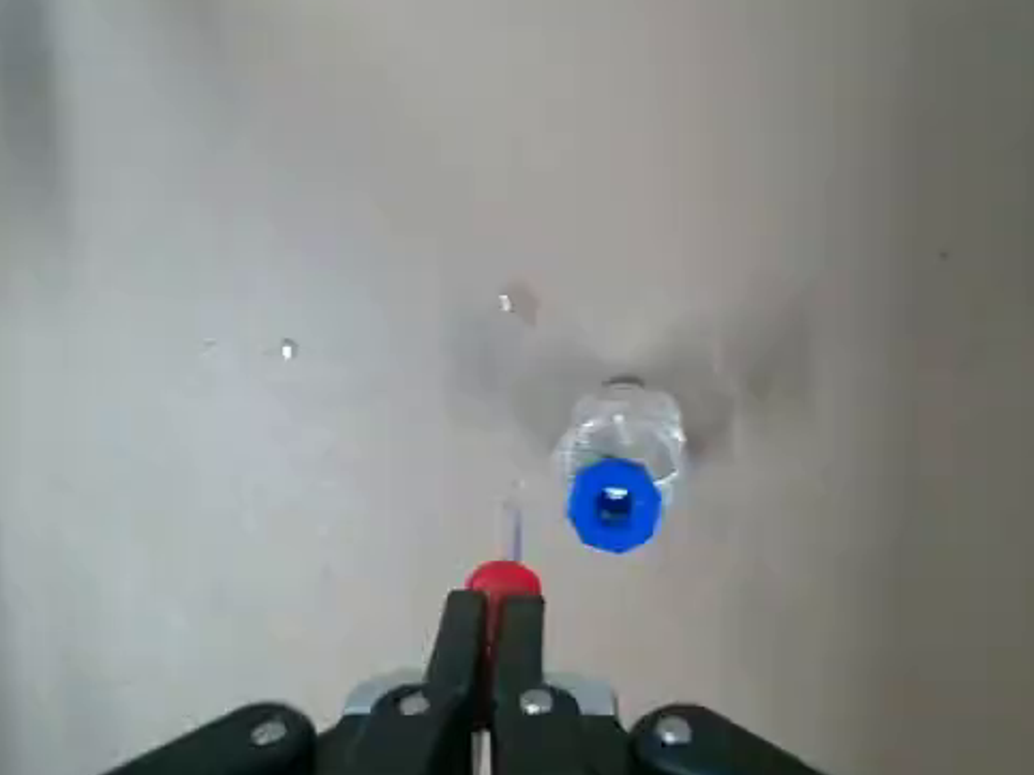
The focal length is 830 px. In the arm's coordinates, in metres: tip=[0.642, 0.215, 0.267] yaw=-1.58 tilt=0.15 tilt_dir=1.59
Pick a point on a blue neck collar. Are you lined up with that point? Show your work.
Blue neck collar: at (609, 504)
Where the gripper would land: (601, 405)
Gap right in the image ≈ 0.007 m
Gap up in the image ≈ -0.028 m
Image right, in the arm's axes = (cos(yaw), sin(yaw)) = (cos(-1.58), sin(-1.58)) = (-0.009, -1.000)
Image up, in the arm's axes = (-sin(yaw), cos(yaw)) = (1.000, -0.009)
Move = gap right × image right + gap up × image up = 0.007 × (-0.009, -1.000) + (-0.028) × (1.000, -0.009) = (-0.028, -0.007) m
New position = tip + move = (0.642, 0.215) + (-0.028, -0.007) = (0.614, 0.208) m
Length of the move = √((-0.028)² + (-0.007)²) = 0.029 m
Lined up (within 0.02 m)? 0.029 ≥ 0.02, so no
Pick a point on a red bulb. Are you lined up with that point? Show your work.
Red bulb: at (499, 576)
Where the gripper would land: (601, 405)
Gap right in the image ≈ 0.000 m
Gap up in the image ≈ 0.011 m (measured parallel to the ground, though from here the point appears below the landing spot)
Image right, in the arm's axes = (cos(yaw), sin(yaw)) = (cos(-1.58), sin(-1.58)) = (-0.009, -1.000)
Image up, in the arm's axes = (-sin(yaw), cos(yaw)) = (1.000, -0.009)
Move = gap right × image right + gap up × image up = 0.000 × (-0.009, -1.000) + 0.011 × (1.000, -0.009) = (0.011, 0.000) m
New position = tip + move = (0.642, 0.215) + (0.011, 0.000) = (0.653, 0.215) m
Length of the move = √(0.011² + 0.000²) = 0.011 m
Lined up (within 0.02 m)? 0.011 < 0.02, so yes
